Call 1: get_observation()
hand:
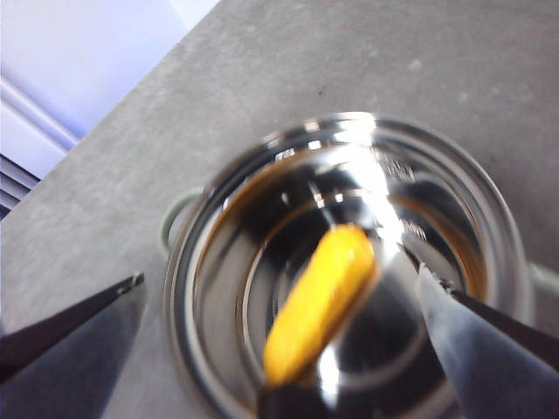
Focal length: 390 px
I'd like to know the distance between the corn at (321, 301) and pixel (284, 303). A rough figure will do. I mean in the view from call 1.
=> Approximately 6 centimeters
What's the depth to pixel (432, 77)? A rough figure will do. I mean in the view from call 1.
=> Approximately 47 centimeters
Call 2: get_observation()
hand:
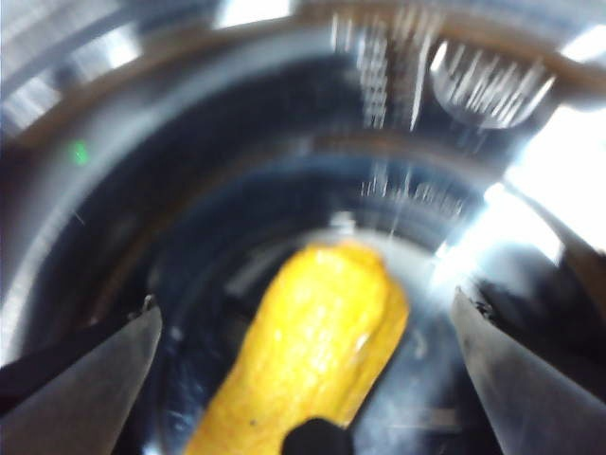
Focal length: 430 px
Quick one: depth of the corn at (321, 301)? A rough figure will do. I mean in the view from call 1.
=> Approximately 30 centimeters
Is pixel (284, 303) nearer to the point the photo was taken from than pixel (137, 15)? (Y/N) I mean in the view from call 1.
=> Y
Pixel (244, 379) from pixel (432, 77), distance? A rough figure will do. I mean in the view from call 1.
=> Approximately 40 centimeters
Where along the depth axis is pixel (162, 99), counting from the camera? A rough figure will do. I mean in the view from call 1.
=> Approximately 64 centimeters
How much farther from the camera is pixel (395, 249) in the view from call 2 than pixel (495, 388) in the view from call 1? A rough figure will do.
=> 8 centimeters
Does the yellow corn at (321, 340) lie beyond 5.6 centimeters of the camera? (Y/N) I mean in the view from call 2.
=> Y
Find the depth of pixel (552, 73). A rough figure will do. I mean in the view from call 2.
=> Approximately 11 centimeters
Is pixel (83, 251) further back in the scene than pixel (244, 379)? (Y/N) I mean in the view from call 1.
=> Y
